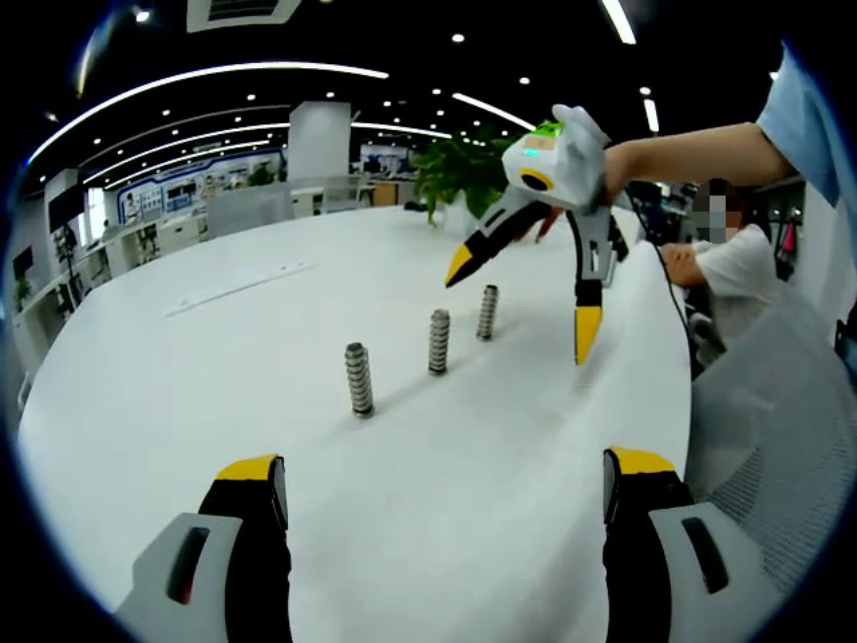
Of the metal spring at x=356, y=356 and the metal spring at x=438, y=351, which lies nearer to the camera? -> the metal spring at x=356, y=356
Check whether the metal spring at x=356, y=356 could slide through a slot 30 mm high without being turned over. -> no
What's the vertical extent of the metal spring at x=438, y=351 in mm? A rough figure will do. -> 57 mm
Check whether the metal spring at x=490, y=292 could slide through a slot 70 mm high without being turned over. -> yes
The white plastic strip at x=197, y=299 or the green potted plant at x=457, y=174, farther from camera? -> the green potted plant
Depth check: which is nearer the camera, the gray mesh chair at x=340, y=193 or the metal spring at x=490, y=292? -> the metal spring
